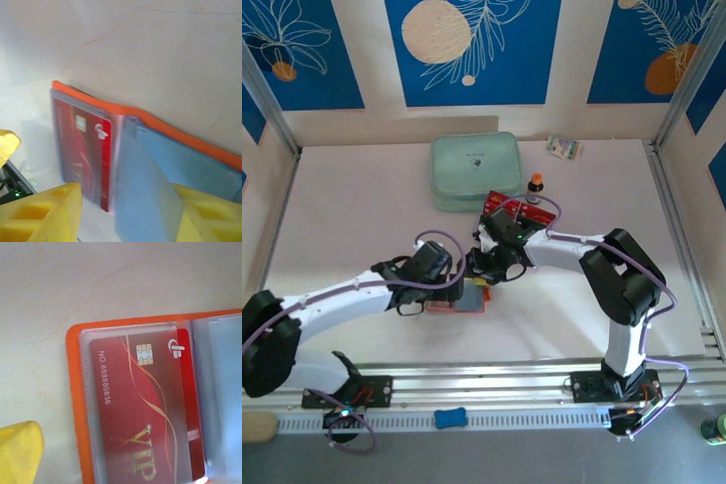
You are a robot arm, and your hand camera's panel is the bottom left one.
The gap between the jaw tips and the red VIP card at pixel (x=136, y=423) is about 33mm.
